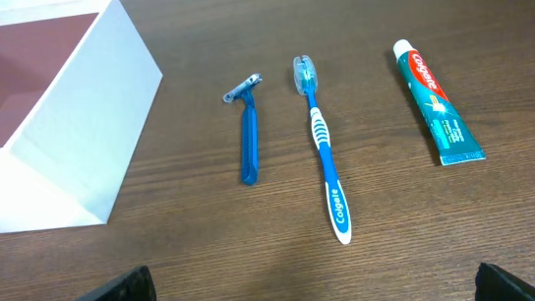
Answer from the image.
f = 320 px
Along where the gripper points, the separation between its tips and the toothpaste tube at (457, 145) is 6.2 inches.
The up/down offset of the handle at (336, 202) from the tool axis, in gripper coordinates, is 1.9 inches down.
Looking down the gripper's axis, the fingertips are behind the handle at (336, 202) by 5.0 inches.
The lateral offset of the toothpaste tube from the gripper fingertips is 4.5 inches to the right.
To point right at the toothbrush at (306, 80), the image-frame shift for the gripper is up.
